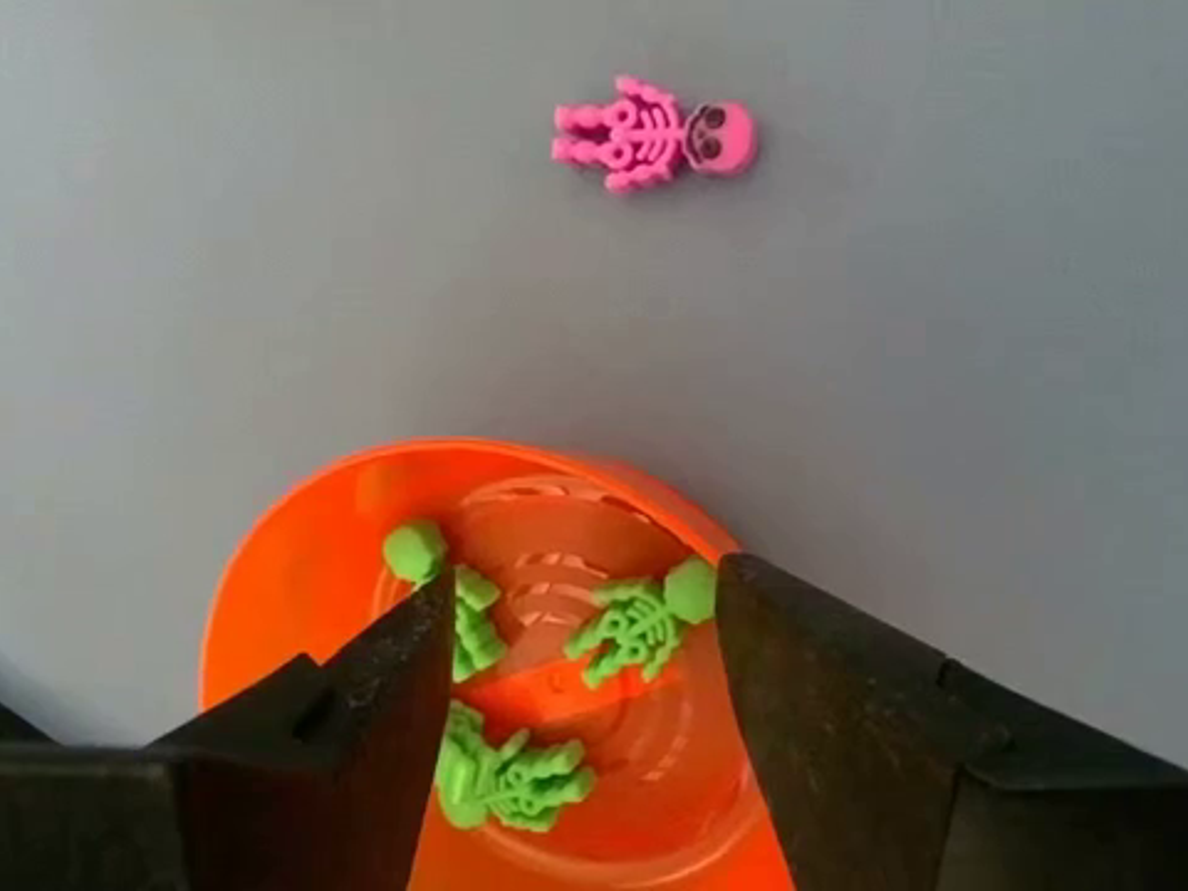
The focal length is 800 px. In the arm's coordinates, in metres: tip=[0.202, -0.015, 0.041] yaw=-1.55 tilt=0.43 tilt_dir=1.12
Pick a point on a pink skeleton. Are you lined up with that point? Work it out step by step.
Pink skeleton: pixel (654, 137)
Going straight down, the gripper lands at: (652, 511)
Error right in the image ~ 0.001 m
Error up in the image ~ 0.068 m
Image right, in the arm's axes = (cos(yaw), sin(yaw)) = (cos(-1.55), sin(-1.55)) = (0.021, -1.000)
Image up, in the arm's axes = (-sin(yaw), cos(yaw)) = (1.000, 0.021)
Move = error right * image right + error up * image up = 0.001 * (0.021, -1.000) + 0.068 * (1.000, 0.021) = (0.068, 0.000) m
Goal = tip + move = (0.202, -0.015) + (0.068, 0.000) = (0.270, -0.015) m
Length of the move = sqrt(0.068**2 + 0.000**2) = 0.068 m
Lined up (within 0.02 m)? 0.068 >= 0.02, so no
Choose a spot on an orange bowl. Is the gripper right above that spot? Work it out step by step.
Orange bowl: pixel (318, 535)
Going straight down, the gripper lands at: (652, 511)
Error right in the image ~ -0.064 m
Error up in the image ~ -0.006 m
Image right, in the arm's axes = (cos(yaw), sin(yaw)) = (cos(-1.55), sin(-1.55)) = (0.021, -1.000)
Image up, in the arm's axes = (-sin(yaw), cos(yaw)) = (1.000, 0.021)
Move = error right * image right + error up * image up = -0.064 * (0.021, -1.000) + (-0.006) * (1.000, 0.021) = (-0.007, 0.064) m
Goal = tip + move = (0.202, -0.015) + (-0.007, 0.064) = (0.195, 0.049) m
Length of the move = sqrt((-0.007)**2 + 0.064**2) = 0.064 m
Lined up (within 0.02 m)? 0.064 >= 0.02, so no
